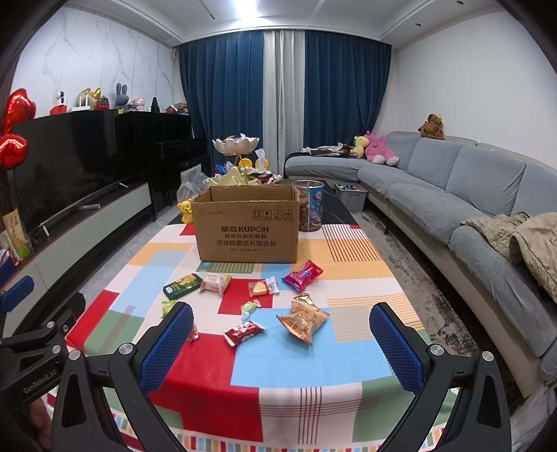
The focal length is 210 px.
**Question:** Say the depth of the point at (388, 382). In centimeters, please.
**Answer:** 22.1 cm

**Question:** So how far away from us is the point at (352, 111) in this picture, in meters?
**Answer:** 2.455 m

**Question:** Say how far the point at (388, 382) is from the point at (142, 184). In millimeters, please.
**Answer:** 2074 mm

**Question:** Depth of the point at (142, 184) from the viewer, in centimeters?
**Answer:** 158.9 cm

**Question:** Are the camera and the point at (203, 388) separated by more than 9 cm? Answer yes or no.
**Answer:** Yes

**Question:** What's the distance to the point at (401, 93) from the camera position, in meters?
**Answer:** 2.139 m

